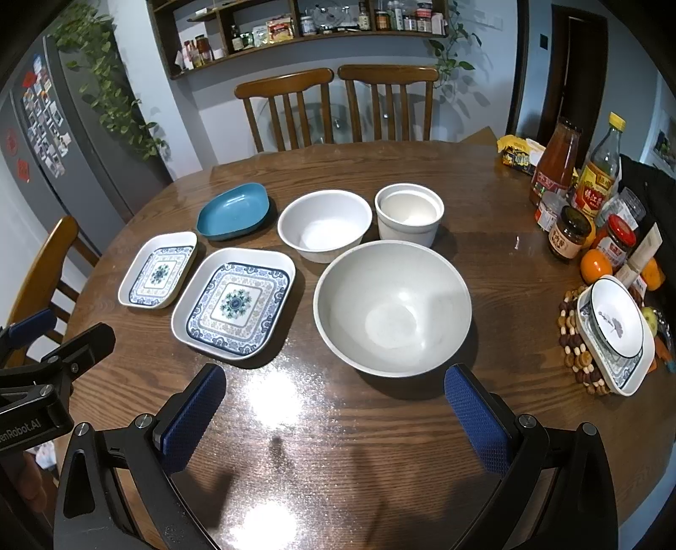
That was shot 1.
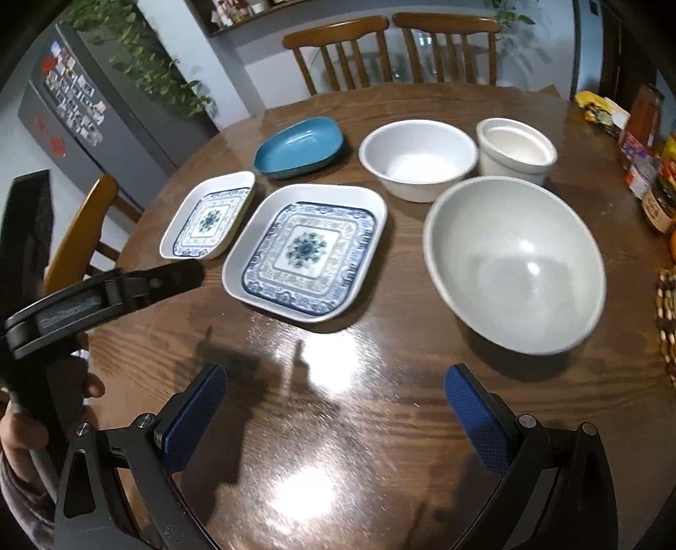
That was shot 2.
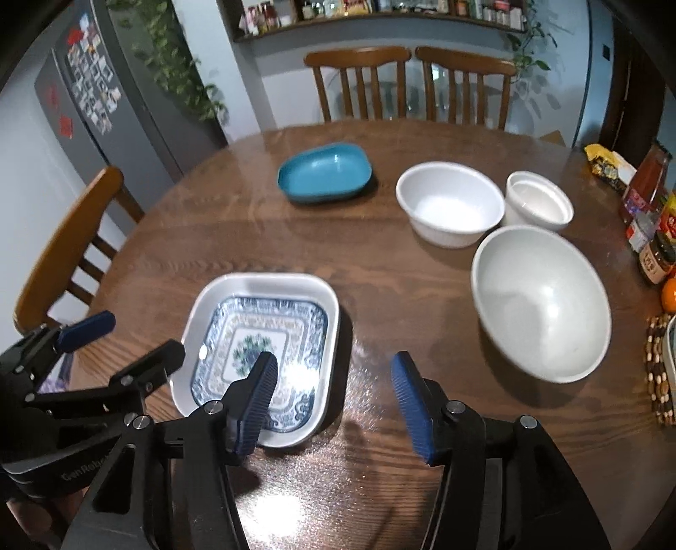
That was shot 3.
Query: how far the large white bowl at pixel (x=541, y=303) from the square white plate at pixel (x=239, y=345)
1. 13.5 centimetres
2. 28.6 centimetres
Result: 2
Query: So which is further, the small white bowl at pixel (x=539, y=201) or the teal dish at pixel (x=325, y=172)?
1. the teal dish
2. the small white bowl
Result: 1
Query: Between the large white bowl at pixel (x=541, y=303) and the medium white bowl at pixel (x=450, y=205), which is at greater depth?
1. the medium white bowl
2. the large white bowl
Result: 1
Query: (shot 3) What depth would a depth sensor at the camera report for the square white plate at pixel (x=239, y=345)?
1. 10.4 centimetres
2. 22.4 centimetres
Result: 2
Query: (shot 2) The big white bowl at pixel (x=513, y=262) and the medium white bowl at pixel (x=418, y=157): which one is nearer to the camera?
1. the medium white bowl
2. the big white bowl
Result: 2
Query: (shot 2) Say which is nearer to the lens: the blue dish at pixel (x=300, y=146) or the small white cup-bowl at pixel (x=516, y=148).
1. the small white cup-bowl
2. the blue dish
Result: 1
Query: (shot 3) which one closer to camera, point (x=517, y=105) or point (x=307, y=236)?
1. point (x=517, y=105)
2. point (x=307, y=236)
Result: 2
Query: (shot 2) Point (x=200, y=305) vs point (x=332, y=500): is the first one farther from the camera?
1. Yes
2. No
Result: 1
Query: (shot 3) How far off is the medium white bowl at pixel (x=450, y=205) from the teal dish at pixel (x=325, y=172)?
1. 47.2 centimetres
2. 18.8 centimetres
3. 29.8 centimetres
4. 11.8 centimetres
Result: 2
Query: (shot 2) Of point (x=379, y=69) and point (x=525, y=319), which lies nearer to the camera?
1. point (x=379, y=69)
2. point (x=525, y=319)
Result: 2
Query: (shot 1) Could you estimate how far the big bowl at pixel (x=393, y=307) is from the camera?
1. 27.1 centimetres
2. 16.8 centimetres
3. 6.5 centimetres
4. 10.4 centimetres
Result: 1
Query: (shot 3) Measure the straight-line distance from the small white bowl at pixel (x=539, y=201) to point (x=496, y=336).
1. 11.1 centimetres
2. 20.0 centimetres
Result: 2
